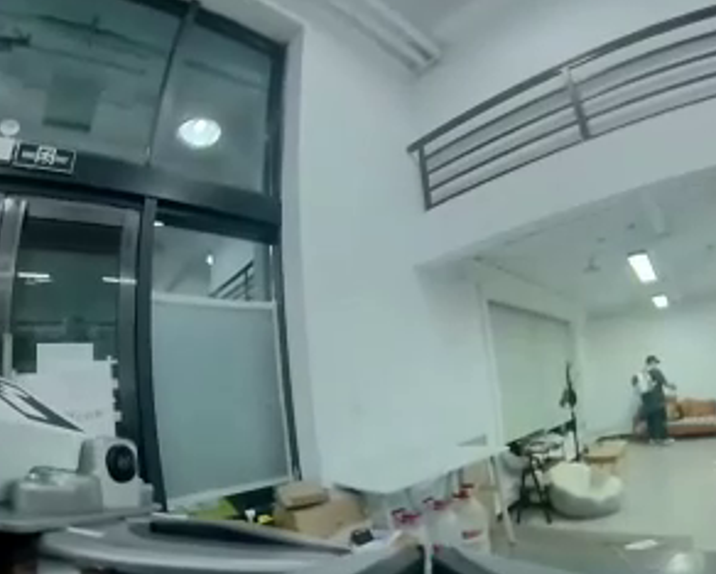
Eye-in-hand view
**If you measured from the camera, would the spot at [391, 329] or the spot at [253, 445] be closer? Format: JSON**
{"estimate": "spot at [253, 445]"}

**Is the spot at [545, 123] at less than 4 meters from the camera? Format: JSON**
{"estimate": true}

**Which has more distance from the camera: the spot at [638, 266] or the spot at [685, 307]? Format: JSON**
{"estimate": "spot at [685, 307]"}

